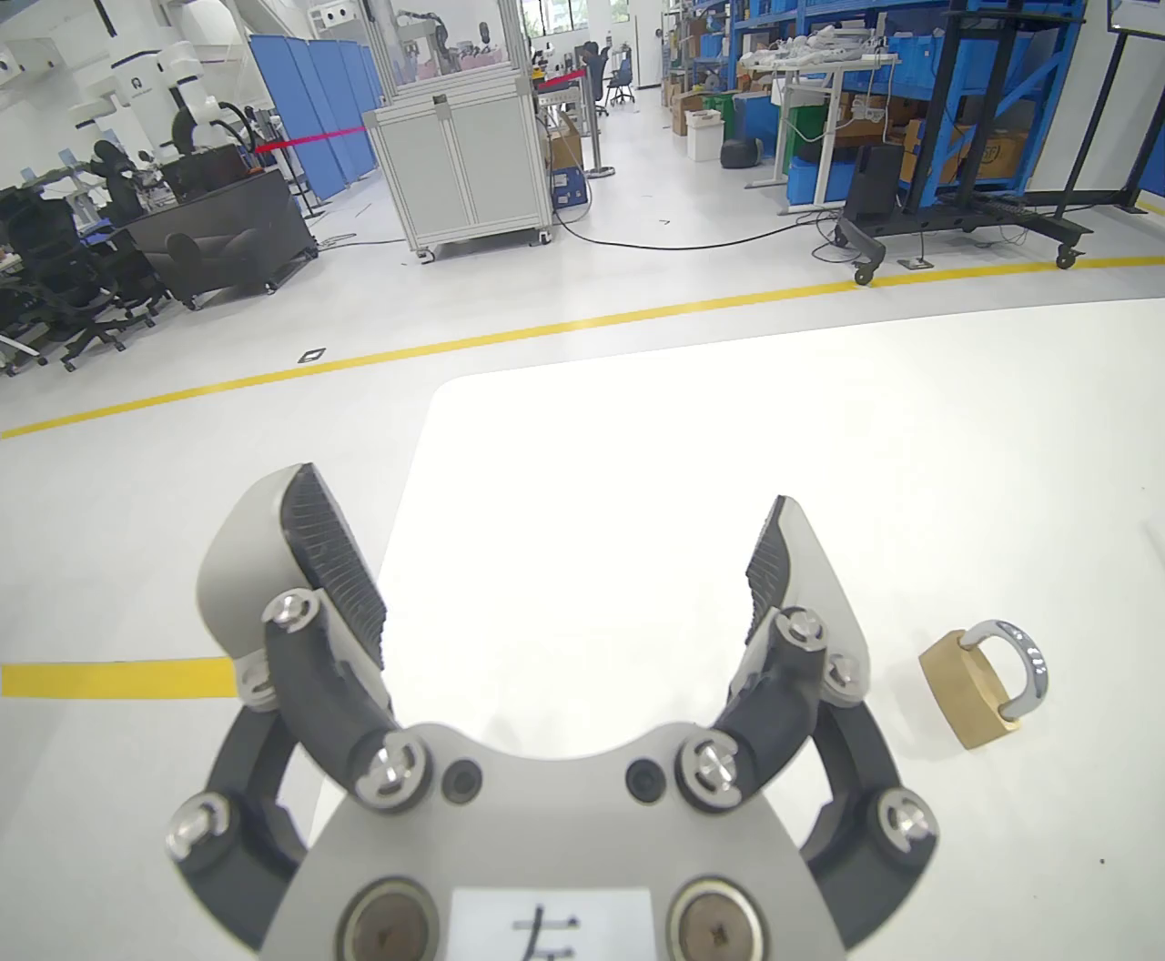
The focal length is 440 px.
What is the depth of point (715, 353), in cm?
42.7
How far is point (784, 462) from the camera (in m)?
0.320
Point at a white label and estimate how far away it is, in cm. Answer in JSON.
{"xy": [491, 925], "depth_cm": 4.6}
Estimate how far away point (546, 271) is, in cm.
229.8
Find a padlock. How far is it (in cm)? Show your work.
Position in the image: (965, 682)
Opposite edges: (966, 630), (1015, 730)
Size in pixels = √((1015 − 966)² + (730 − 630)²) = 111 px
Real size ≈ 4.4 cm
Depth = focal length × real size / size in pixels = 440 × 4.4 / 111 = 17.4 cm
